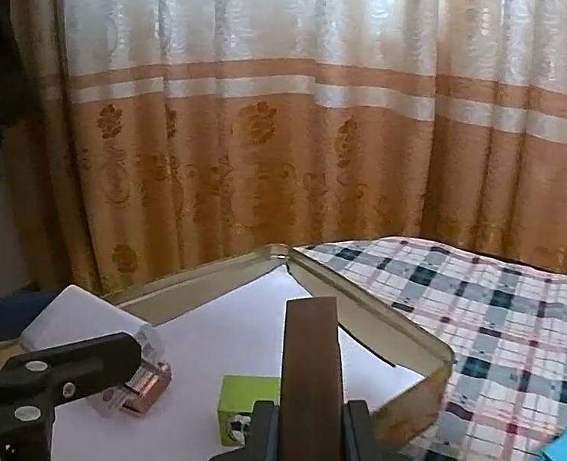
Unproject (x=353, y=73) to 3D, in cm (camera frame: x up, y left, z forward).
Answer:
(24.0, -10.3, 68.2)

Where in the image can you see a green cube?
(243, 408)

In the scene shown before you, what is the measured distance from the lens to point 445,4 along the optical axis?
58.2 centimetres

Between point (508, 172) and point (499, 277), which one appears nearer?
point (499, 277)

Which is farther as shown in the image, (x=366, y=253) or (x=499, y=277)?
(x=366, y=253)

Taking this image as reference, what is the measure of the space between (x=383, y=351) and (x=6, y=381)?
275 mm

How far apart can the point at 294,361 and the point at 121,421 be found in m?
0.20

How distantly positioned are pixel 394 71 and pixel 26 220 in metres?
1.15

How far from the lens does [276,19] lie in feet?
2.47

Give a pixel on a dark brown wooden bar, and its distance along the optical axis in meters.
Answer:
(309, 454), 0.103 meters

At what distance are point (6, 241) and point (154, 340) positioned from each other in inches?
56.17

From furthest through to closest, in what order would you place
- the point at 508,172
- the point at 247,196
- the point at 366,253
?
the point at 247,196 > the point at 508,172 > the point at 366,253

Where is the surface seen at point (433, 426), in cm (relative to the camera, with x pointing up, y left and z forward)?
(-12.8, -9.9, 28.0)

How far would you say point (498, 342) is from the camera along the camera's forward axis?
35.8 cm

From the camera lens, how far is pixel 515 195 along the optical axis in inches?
23.62

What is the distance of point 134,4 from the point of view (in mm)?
886

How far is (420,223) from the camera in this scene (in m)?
0.71

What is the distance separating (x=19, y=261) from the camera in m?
1.38

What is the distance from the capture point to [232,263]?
1.278 feet
